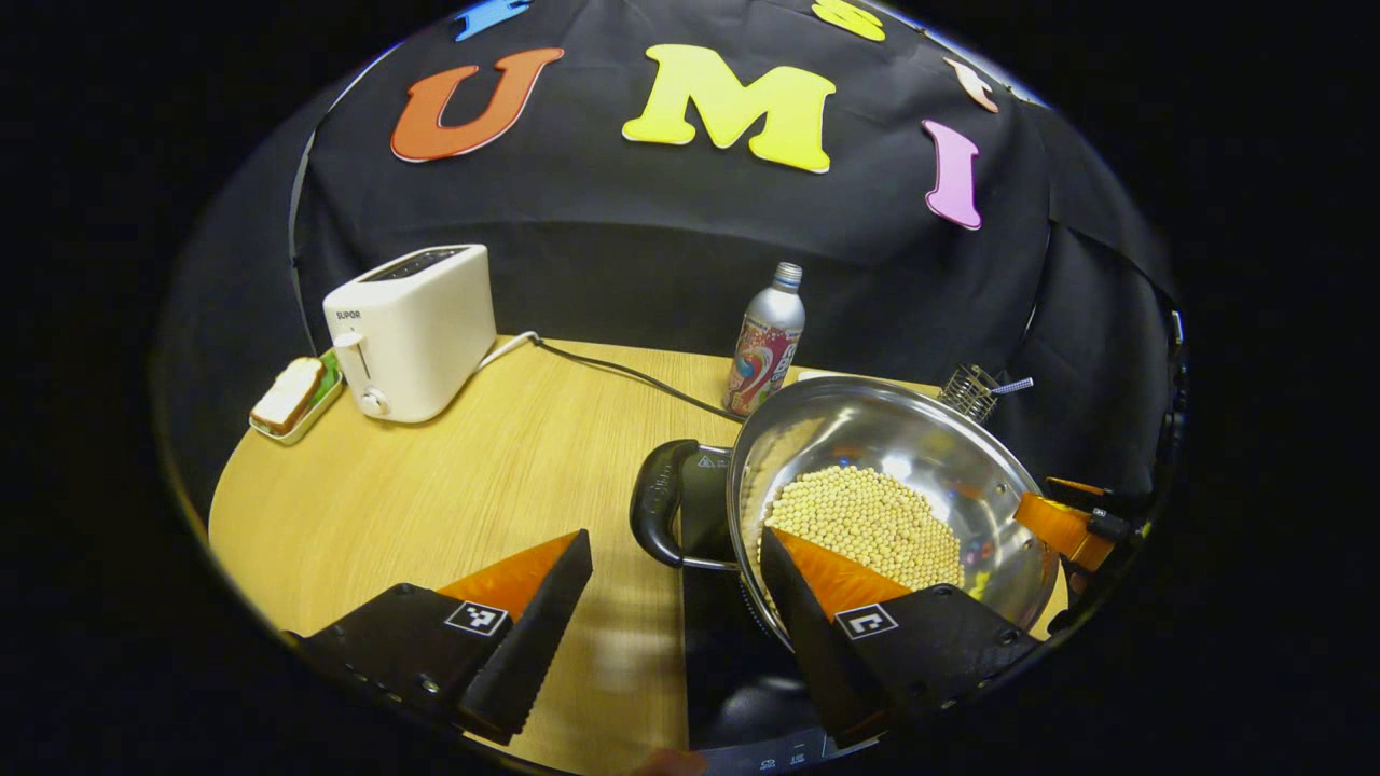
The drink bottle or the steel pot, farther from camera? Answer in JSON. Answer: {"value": "drink bottle"}
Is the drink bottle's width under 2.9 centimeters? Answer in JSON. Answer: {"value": false}
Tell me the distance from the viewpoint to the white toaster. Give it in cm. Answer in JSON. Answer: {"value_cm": 22.9}
